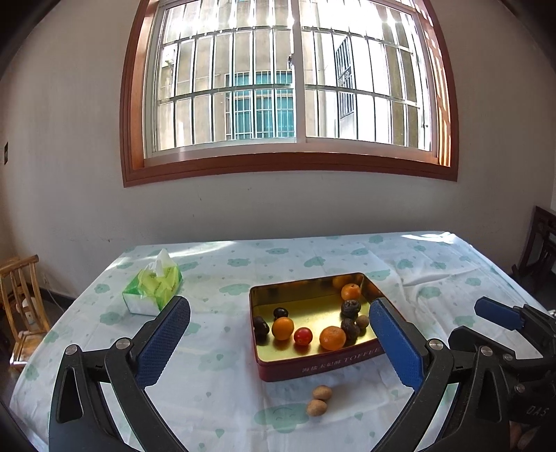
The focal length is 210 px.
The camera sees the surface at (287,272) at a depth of 20.7 inches.
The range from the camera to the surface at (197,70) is 29.8 inches.
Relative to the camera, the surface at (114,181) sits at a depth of 28.4 inches.
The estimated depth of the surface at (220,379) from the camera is 9.7 inches.
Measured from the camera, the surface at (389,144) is 31.5 inches away.
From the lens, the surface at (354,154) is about 28.2 inches away.
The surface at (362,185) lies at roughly 30.2 inches from the camera.
